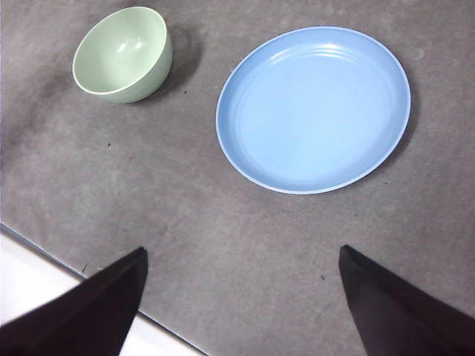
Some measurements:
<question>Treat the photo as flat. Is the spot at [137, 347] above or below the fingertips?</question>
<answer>below</answer>
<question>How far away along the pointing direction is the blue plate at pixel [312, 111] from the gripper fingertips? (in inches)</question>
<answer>10.6 in</answer>
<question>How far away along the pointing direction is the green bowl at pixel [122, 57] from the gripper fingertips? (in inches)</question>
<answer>15.7 in</answer>
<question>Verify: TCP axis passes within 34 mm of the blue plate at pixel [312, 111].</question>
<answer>no</answer>
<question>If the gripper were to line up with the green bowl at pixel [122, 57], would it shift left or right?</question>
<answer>left</answer>
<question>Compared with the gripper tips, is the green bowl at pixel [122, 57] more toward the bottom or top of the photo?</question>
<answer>top</answer>
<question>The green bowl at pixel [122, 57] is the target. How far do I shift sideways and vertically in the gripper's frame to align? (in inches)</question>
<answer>6.7 in left, then 2.3 in up</answer>
